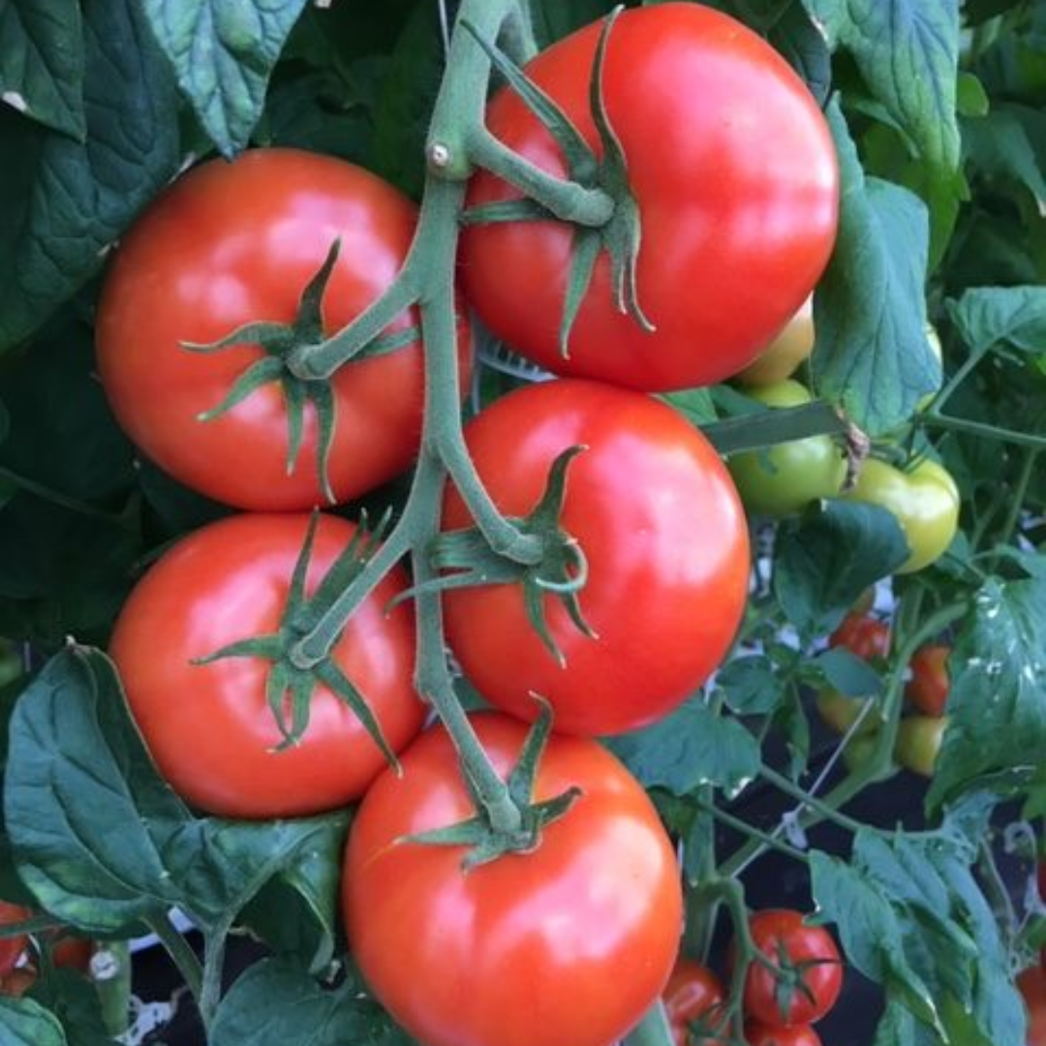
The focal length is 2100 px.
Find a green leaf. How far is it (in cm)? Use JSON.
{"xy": [874, 302], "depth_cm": 48.6}
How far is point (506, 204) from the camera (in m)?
0.45
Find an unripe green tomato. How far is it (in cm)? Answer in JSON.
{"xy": [787, 463], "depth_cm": 75.2}
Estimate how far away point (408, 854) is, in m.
0.46
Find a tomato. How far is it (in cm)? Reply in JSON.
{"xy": [238, 284], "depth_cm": 46.1}
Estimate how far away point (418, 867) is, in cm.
46.1
